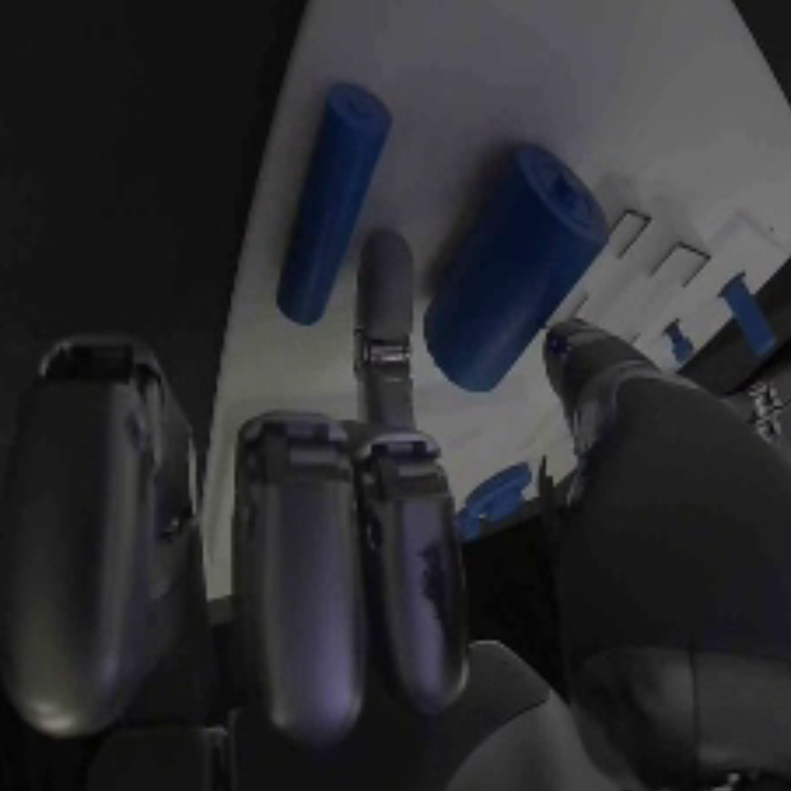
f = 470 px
Length of the straight line joining the thick blue cylinder at pixel (x=509, y=260) and the thinner blue cylinder at pixel (x=337, y=204) (millimeters)?
Answer: 40
How long is the thinner blue cylinder at pixel (x=337, y=204) (millimeters)?
Answer: 47
Tell me the distance from the camera to the thick blue cylinder at pixel (x=509, y=260). Measure in millimeters.
Answer: 107
